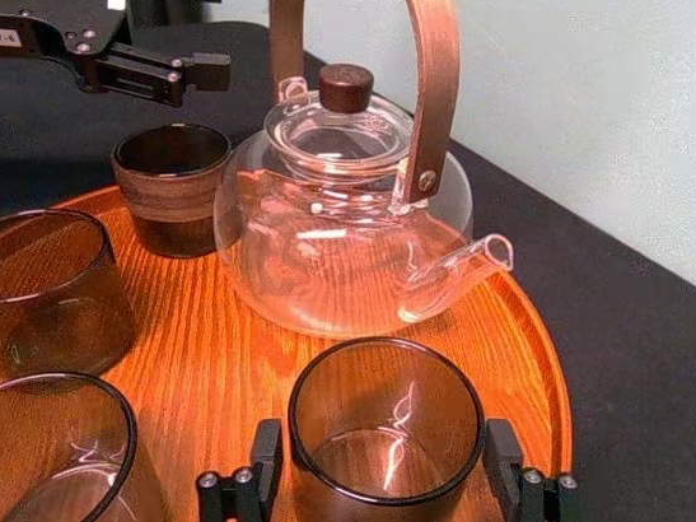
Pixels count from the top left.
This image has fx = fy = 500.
Prompt: Which is nearer to us in this shot, the surface at (440, 234) or the surface at (392, 82)?
Response: the surface at (440, 234)

Prompt: Which is nearer to us in this shot, the surface at (148, 239) or the surface at (339, 419)?
Response: the surface at (339, 419)

Prompt: Now find how far the surface at (582, 438) is from the surface at (208, 444). Measure in centimeters. No need to be exact.
Response: 17 centimetres

Prompt: What is the depth value of the surface at (208, 444) in centimeters? No need to be exact.
Response: 22 centimetres

Prompt: So how far is the surface at (440, 234) from the surface at (148, 239) in centimeters? No need to be exact.
Response: 18 centimetres

